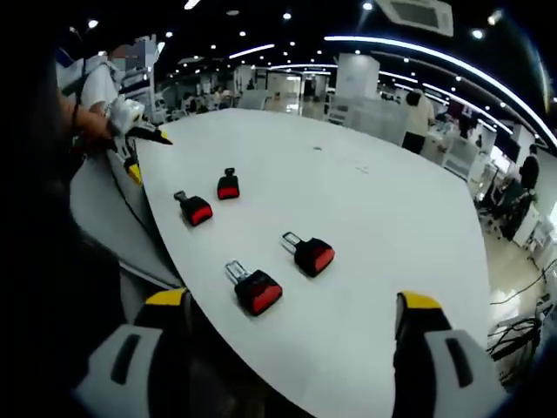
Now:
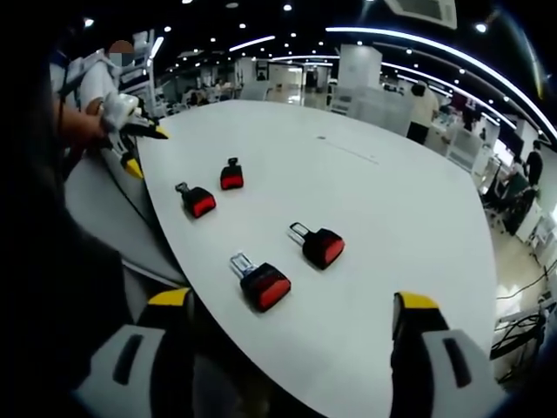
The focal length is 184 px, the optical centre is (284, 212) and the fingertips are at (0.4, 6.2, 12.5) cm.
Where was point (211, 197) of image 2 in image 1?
[208, 206]
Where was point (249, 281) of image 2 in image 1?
[243, 287]
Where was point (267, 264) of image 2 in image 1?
[260, 271]
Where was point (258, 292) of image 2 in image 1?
[251, 297]
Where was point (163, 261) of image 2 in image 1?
[161, 267]
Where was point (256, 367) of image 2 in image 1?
[250, 369]
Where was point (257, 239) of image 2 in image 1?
[251, 248]
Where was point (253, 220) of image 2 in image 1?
[248, 229]
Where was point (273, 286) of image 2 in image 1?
[265, 291]
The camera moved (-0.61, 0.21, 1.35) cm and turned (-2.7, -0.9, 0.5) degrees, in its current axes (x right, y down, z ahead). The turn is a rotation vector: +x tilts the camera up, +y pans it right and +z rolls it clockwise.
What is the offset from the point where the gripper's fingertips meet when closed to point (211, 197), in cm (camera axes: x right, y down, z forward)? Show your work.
Same point in image 1: (208, 206)
Lens distortion: small
Corrected for the turn = (208, 206) rotated by (2.7, 0.9, -0.5) degrees = (211, 198)
Disparity in y = 198 - 197 = 1 px, too small to triangulate
Estimated depth ~ 32.4 cm
Right of the camera ~ -13.6 cm
Down from the camera ~ -2.9 cm
Offset = (right, down, depth) - fingertips = (-13.6, -2.9, 32.4) - (0.4, 6.2, 12.5) = (-14.0, -9.1, 19.9) cm
Is that point where the fingertips would close? no
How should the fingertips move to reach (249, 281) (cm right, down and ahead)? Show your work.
Same point in image 1: (243, 287)
Lens distortion: small
Corrected for the turn = (243, 287) rotated by (2.7, 0.9, -0.5) degrees = (247, 277)
Disparity in y = 277 - 281 = -4 px, too small to triangulate
Estimated depth ~ 20.1 cm
Right of the camera ~ -4.1 cm
Down from the camera ~ 8.0 cm
Offset = (right, down, depth) - fingertips = (-4.1, 8.0, 20.1) - (0.4, 6.2, 12.5) = (-4.5, 1.8, 7.6) cm
Is that point where the fingertips would close? no
